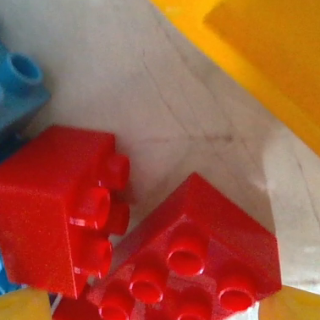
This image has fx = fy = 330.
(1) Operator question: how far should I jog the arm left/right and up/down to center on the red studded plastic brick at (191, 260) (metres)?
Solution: Roughly 0.009 meters to the right and 0.019 meters up.
